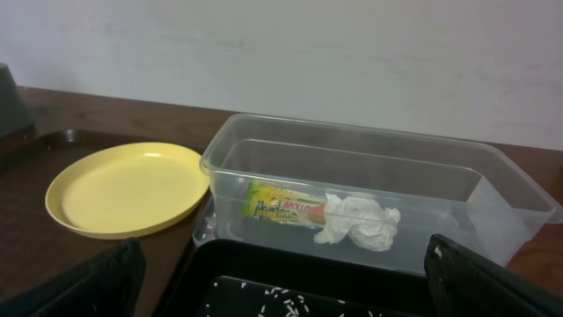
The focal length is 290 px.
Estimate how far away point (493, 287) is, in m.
0.063
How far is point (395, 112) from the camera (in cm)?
58.8
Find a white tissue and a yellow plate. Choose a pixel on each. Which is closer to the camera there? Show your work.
White tissue: at (356, 218), depth ≈ 26.0 cm
Yellow plate: at (132, 188), depth ≈ 36.6 cm
Compare the depths: 26.0 < 36.6
Answer: white tissue
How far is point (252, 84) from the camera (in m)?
0.595
